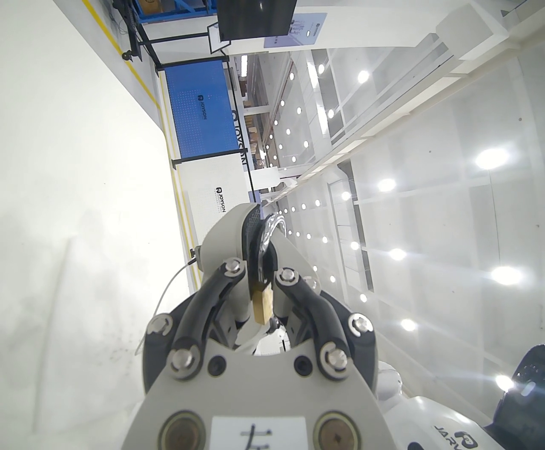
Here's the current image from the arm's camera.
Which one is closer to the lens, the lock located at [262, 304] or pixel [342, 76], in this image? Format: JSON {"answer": "lock located at [262, 304]"}
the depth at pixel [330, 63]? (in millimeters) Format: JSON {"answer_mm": 5044}
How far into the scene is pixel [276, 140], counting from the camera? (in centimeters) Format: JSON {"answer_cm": 778.3}
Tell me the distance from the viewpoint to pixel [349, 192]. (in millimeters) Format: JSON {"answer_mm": 5701}
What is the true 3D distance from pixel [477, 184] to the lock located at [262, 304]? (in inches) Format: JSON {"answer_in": 163.4}
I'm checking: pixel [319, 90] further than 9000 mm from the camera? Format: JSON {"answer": false}
